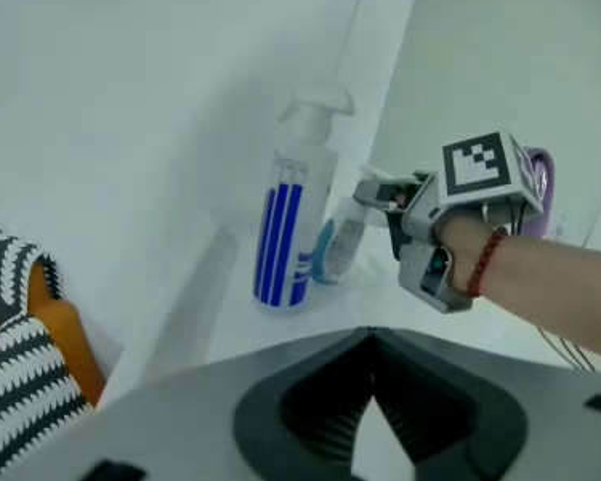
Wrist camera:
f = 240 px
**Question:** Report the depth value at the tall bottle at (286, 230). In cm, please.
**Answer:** 22.9 cm or so.

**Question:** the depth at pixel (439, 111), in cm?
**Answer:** Maybe 51.0 cm.

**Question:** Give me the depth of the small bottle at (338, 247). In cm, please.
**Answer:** About 31.2 cm from the camera.

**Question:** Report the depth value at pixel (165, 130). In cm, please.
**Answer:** Roughly 35.8 cm from the viewpoint.

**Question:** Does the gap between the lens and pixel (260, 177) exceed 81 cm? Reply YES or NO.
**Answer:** NO

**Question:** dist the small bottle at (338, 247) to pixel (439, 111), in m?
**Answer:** I'd say 0.508 m.

